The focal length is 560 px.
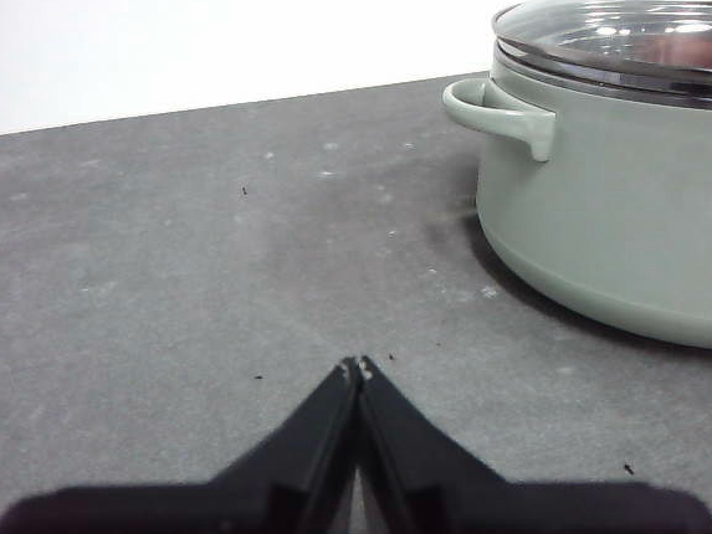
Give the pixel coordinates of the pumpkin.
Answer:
(695, 47)

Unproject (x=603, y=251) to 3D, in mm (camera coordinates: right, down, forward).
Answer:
(121, -8, 276)

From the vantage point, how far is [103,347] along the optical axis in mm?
335

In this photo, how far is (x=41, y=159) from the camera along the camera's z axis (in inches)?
24.26

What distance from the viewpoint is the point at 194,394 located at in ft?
0.980

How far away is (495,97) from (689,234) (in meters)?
0.120

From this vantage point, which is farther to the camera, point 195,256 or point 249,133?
point 249,133

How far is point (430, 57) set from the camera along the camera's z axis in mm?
797

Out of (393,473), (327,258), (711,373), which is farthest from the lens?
(327,258)

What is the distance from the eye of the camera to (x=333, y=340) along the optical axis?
12.89 inches

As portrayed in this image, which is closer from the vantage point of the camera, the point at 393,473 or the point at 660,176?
the point at 393,473

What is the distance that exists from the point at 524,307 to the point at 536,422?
91 mm

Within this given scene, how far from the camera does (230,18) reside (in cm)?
70.0

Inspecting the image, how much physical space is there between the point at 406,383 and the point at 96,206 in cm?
34.7

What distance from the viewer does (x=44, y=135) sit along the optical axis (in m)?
0.685

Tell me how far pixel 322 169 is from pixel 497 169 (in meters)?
0.250

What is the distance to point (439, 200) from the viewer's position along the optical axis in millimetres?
471

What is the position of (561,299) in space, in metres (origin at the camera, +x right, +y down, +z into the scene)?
(0.114, 0.018, 0.314)

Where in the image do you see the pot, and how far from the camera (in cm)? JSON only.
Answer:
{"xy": [621, 212], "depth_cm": 26.2}
